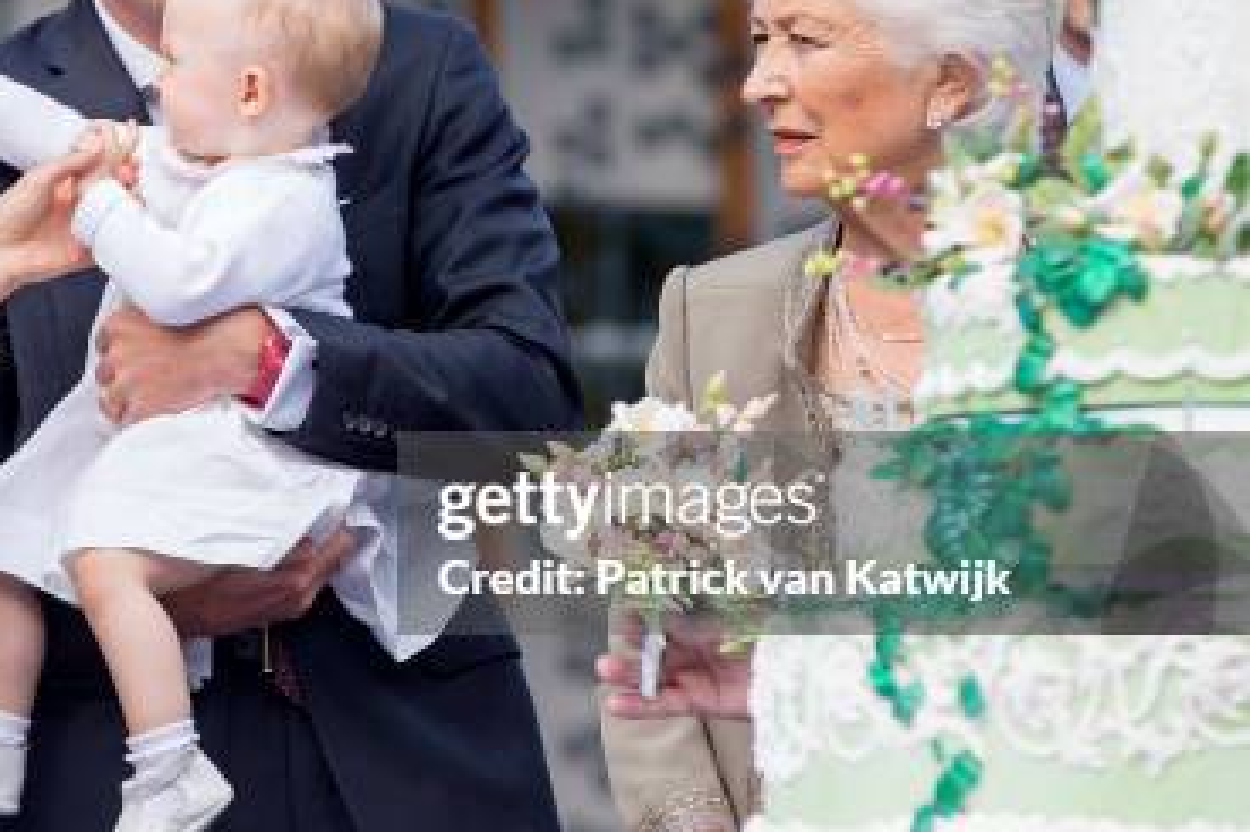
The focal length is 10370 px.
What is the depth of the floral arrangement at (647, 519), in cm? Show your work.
Edges: (647, 397), (649, 699)
Actual size ≈ 30.5 cm
Apparent size = √((649 - 647)² + (699 - 397)²) = 302 px
Distance from the camera = focal length · actual size / apparent size = 10370 · 30.5 / 302 = 1047.3 cm
